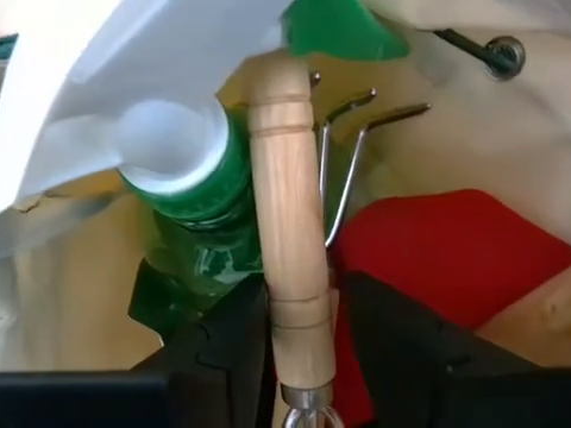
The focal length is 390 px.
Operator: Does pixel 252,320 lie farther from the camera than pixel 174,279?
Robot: Nope.
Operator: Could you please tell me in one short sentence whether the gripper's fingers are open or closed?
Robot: The gripper is partly open, with its fingers apart.
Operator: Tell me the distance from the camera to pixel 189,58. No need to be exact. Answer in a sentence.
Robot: The depth of pixel 189,58 is 7 centimetres.
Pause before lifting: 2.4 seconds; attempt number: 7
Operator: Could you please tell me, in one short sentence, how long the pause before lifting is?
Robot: The pause before lifting is 2.4 seconds.
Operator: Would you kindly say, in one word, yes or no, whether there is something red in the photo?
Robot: Yes
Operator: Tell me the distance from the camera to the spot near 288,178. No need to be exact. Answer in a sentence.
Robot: The depth of the spot near 288,178 is 9 centimetres.
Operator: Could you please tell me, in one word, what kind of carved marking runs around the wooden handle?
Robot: Grooves
